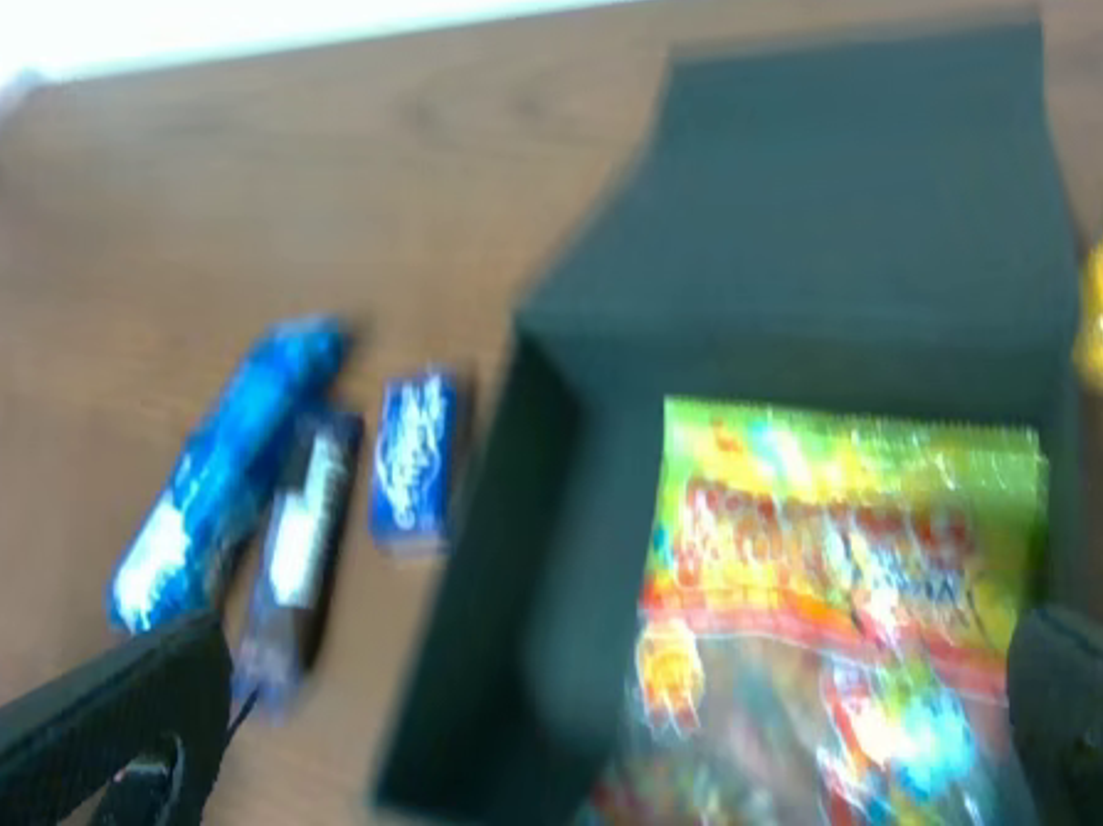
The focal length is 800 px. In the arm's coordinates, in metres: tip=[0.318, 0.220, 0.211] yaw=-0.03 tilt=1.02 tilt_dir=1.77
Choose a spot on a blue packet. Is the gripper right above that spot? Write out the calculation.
Blue packet: at (173, 570)
Where the gripper would land: (822, 799)
Gap right in the image ~ -0.278 m
Gap up in the image ~ 0.095 m
Image right, in the arm's axes = (cos(yaw), sin(yaw)) = (cos(-0.03), sin(-0.03)) = (1.000, -0.030)
Image up, in the arm's axes = (-sin(yaw), cos(yaw)) = (0.030, 1.000)
Move = gap right * image right + gap up * image up = -0.278 * (1.000, -0.030) + 0.095 * (0.030, 1.000) = (-0.275, 0.103) m
Target = tip + move = (0.318, 0.220) + (-0.275, 0.103) = (0.043, 0.323) m
Distance to move = sqrt((-0.275)**2 + 0.103**2) = 0.294 m
Lined up (within 0.02 m)? 0.294 >= 0.02, so no
